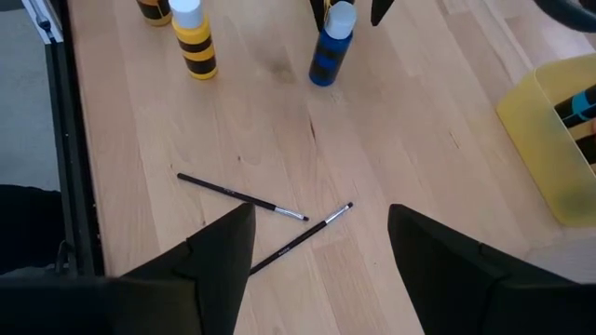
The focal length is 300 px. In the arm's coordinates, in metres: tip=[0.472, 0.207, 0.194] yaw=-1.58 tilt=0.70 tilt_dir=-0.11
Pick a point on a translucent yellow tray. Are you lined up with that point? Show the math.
Translucent yellow tray: at (562, 171)
Where the gripper would land, going straight down: (290, 250)
Offset right in the picture ≈ 0.288 m
Offset up in the picture ≈ 0.082 m
Picture right, in the arm's axes = (cos(yaw), sin(yaw)) = (cos(-1.58), sin(-1.58)) = (-0.009, -1.000)
Picture up, in the arm's axes = (-sin(yaw), cos(yaw)) = (1.000, -0.009)
Move = offset right · picture right + offset up · picture up = 0.288 · (-0.009, -1.000) + 0.082 · (1.000, -0.009) = (0.079, -0.289) m
Goal = tip + move = (0.472, 0.207) + (0.079, -0.289) = (0.551, -0.082) m
Length of the move = √(0.079² + (-0.289)²) = 0.300 m
Lined up (within 0.02 m)? 0.300 ≥ 0.02, so no
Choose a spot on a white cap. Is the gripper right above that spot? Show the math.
White cap: at (340, 22)
Where the gripper would land, going straight down: (290, 250)
Offset right in the picture ≈ 0.037 m
Offset up in the picture ≈ 0.196 m
Picture right, in the arm's axes = (cos(yaw), sin(yaw)) = (cos(-1.58), sin(-1.58)) = (-0.009, -1.000)
Picture up, in the arm's axes = (-sin(yaw), cos(yaw)) = (1.000, -0.009)
Move = offset right · picture right + offset up · picture up = 0.037 · (-0.009, -1.000) + 0.196 · (1.000, -0.009) = (0.196, -0.039) m
Goal = tip + move = (0.472, 0.207) + (0.196, -0.039) = (0.668, 0.168) m
Length of the move = √(0.196² + (-0.039)²) = 0.200 m
Lined up (within 0.02 m)? 0.200 ≥ 0.02, so no
